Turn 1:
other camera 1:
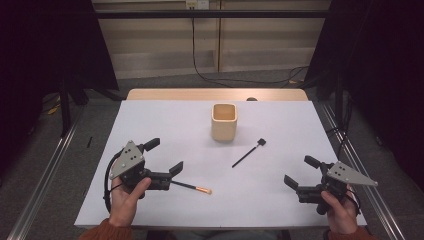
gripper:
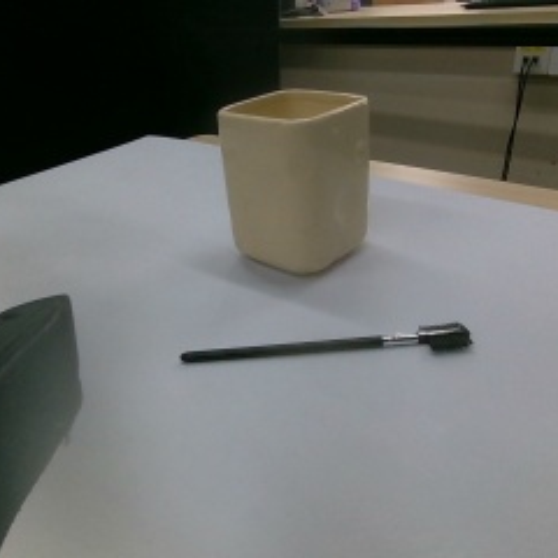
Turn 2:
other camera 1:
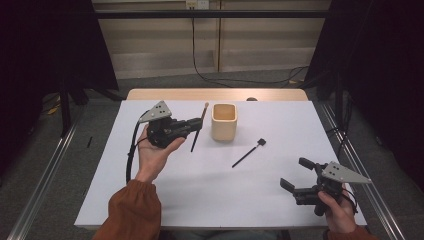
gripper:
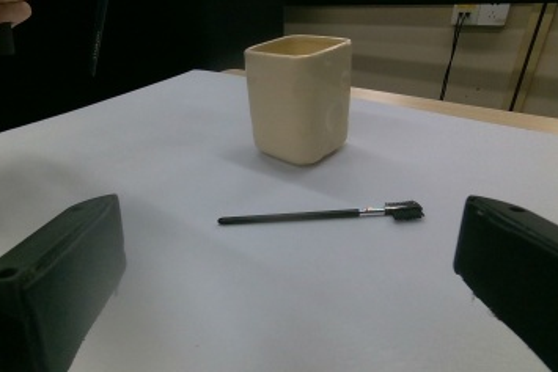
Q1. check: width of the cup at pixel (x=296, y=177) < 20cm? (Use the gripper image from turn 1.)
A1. Yep.

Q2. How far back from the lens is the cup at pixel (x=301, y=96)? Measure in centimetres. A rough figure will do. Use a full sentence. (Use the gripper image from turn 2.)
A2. Relative to the camera, the cup at pixel (x=301, y=96) sits at a depth of 30cm.

